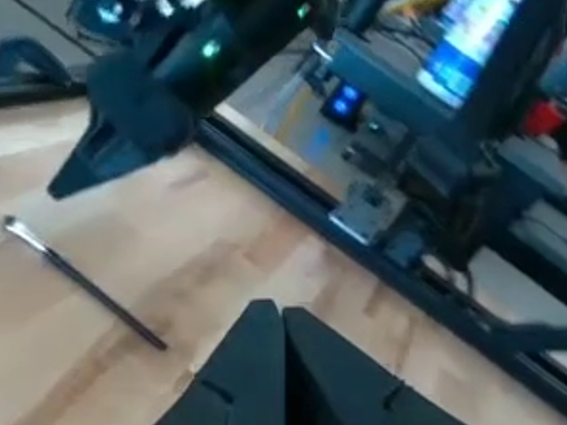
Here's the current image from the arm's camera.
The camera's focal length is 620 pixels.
From the viewpoint of this photo, point (241, 370) is 78 millimeters away.
Between point (98, 270) and point (421, 304), the one closer to the camera is point (98, 270).
From the look of it, point (421, 172) is 654 millimeters from the camera.
From the lens, point (519, 97) is about 613 millimeters away.
Comparing point (387, 235) and point (47, 24), the smaller distance from the camera belongs to point (387, 235).
